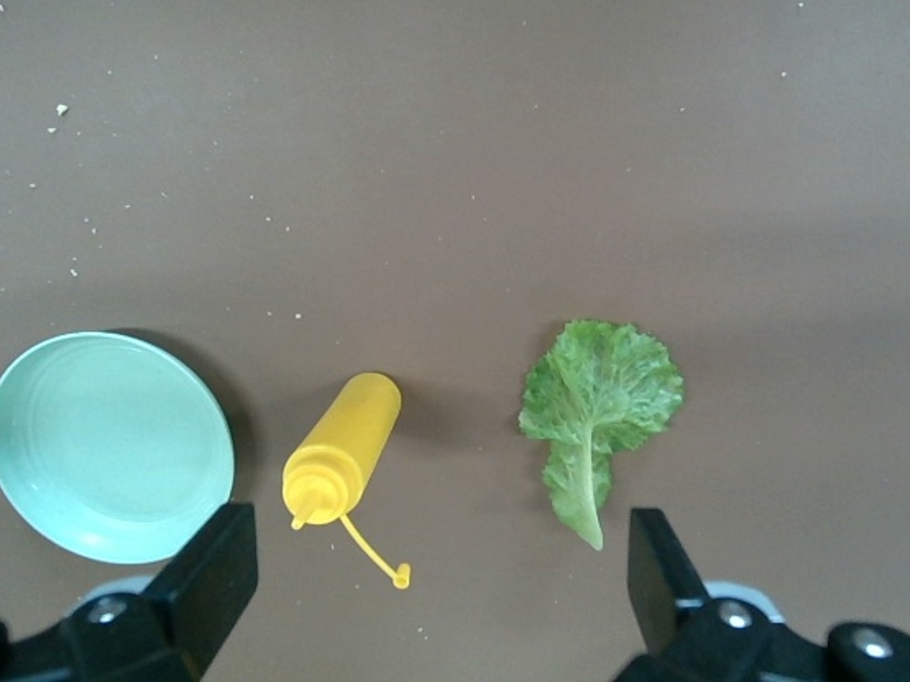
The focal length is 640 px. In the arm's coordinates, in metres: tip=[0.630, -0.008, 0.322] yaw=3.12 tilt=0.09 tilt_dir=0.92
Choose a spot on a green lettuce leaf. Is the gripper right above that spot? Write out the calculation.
Green lettuce leaf: pixel (602, 405)
Spot straight below the gripper: (493, 290)
Error right in the picture ≈ 0.081 m
Error up in the picture ≈ -0.083 m
Picture right, in the arm's axes = (cos(yaw), sin(yaw)) = (cos(3.12), sin(3.12)) = (-1.000, 0.022)
Picture up, in the arm's axes = (-sin(yaw), cos(yaw)) = (-0.022, -1.000)
Move = error right × picture right + error up × picture up = 0.081 × (-1.000, 0.022) + (-0.083) × (-0.022, -1.000) = (-0.079, 0.085) m
Target = tip + move = (0.630, -0.008) + (-0.079, 0.085) = (0.551, 0.077) m
Distance to move = √((-0.079)² + 0.085²) = 0.116 m
Lined up (within 0.02 m)? 0.116 ≥ 0.02, so no
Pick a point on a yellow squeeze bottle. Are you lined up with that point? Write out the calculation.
Yellow squeeze bottle: pixel (349, 444)
Spot straight below the gripper: (493, 290)
Error right in the picture ≈ -0.081 m
Error up in the picture ≈ -0.068 m
Picture right, in the arm's axes = (cos(yaw), sin(yaw)) = (cos(3.12), sin(3.12)) = (-1.000, 0.022)
Picture up, in the arm's axes = (-sin(yaw), cos(yaw)) = (-0.022, -1.000)
Move = error right × picture right + error up × picture up = -0.081 × (-1.000, 0.022) + (-0.068) × (-0.022, -1.000) = (0.082, 0.066) m
Target = tip + move = (0.630, -0.008) + (0.082, 0.066) = (0.712, 0.058) m
Distance to move = √(0.082² + 0.066²) = 0.105 m
Lined up (within 0.02 m)? 0.105 ≥ 0.02, so no
